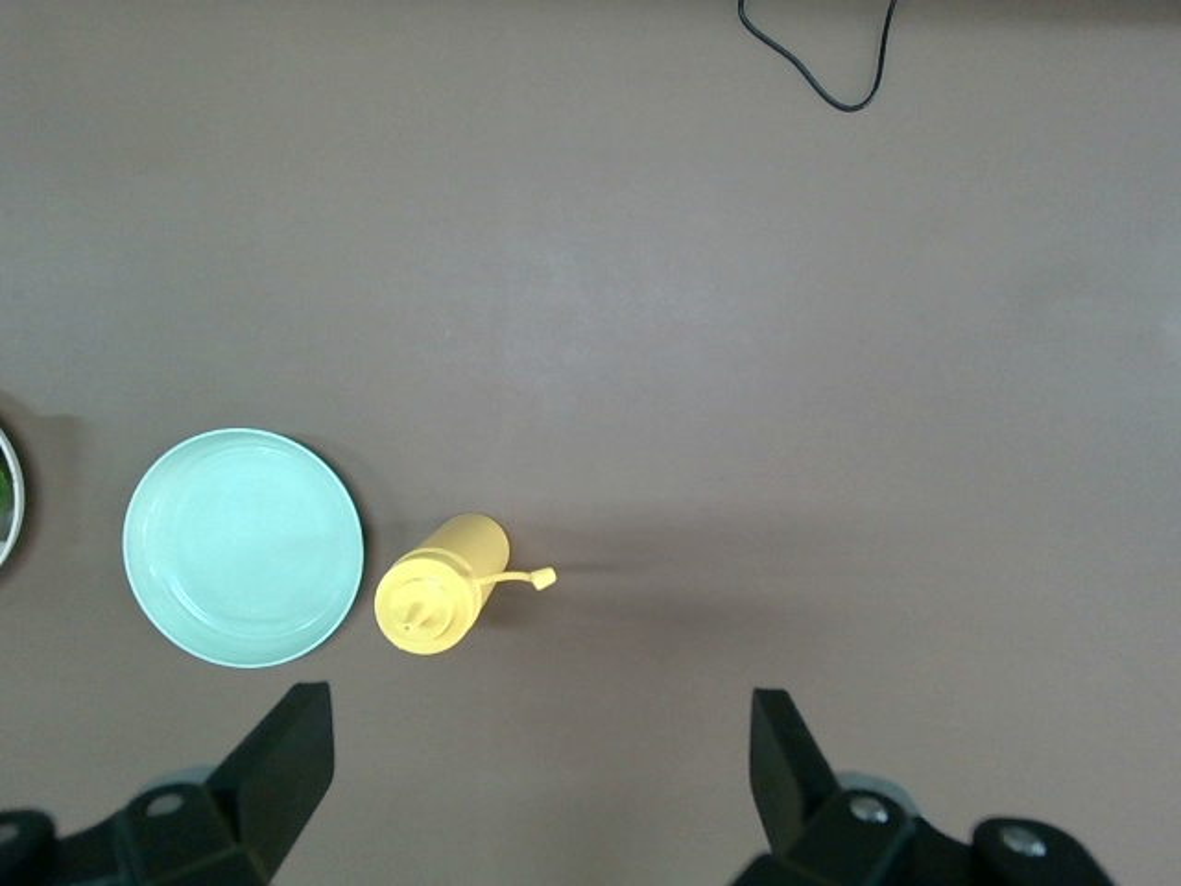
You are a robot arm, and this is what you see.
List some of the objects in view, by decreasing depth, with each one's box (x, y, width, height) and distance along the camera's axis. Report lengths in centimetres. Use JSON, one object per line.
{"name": "light turquoise plate", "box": [124, 428, 240, 240], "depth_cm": 59.7}
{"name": "white bowl", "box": [0, 430, 26, 135], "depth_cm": 58.5}
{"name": "yellow squeeze bottle", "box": [375, 513, 182, 142], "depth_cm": 43.2}

